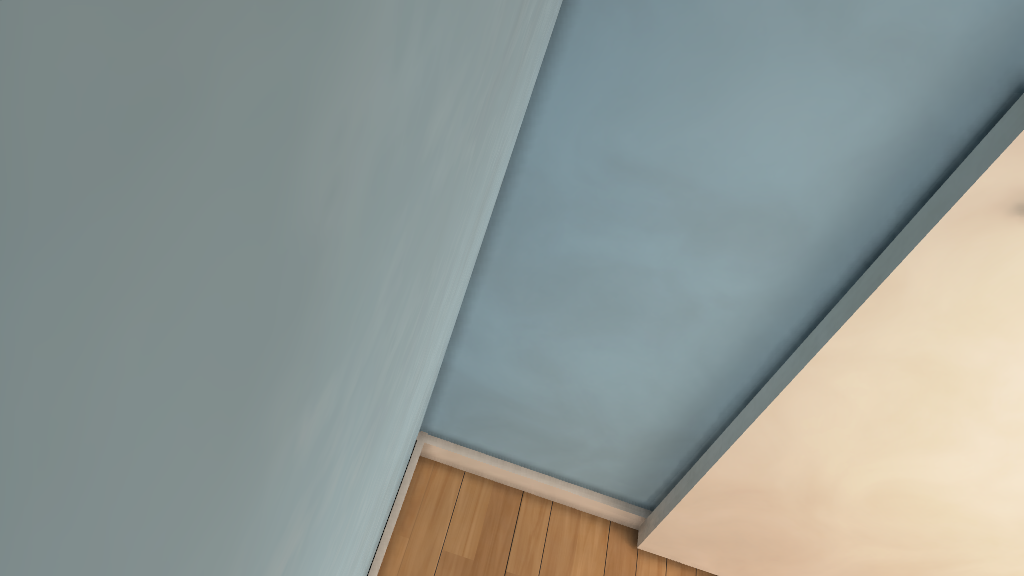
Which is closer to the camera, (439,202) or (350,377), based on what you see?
(350,377)

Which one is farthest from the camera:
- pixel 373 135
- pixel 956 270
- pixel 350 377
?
pixel 956 270

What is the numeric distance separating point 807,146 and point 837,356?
0.533 meters

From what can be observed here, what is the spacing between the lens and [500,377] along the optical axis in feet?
7.367

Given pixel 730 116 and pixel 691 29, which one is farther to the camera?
pixel 730 116

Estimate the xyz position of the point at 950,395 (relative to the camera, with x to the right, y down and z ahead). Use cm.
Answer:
(105.5, 25.9, 174.9)

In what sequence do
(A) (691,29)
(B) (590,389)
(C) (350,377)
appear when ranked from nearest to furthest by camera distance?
(C) (350,377) → (A) (691,29) → (B) (590,389)

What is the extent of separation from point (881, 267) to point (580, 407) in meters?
0.989

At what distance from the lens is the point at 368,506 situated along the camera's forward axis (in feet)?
2.609

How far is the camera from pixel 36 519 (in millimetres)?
77

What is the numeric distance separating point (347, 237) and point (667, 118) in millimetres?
1454

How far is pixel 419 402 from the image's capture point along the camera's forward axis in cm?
134.0

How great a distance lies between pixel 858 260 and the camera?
1.687m

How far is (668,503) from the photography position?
2379 millimetres

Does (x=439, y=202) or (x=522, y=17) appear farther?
(x=522, y=17)

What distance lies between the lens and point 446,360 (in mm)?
2244

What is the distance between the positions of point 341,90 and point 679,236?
1673mm

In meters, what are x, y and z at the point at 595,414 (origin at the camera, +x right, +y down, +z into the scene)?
(0.261, 0.395, 2.272)

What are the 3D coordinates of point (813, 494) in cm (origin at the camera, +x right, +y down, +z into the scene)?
(88.0, 60.2, 212.0)

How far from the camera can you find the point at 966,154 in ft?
4.804

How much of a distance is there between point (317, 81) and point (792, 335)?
1.928 meters

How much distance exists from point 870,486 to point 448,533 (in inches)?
50.97

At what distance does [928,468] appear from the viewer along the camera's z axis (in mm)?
1941
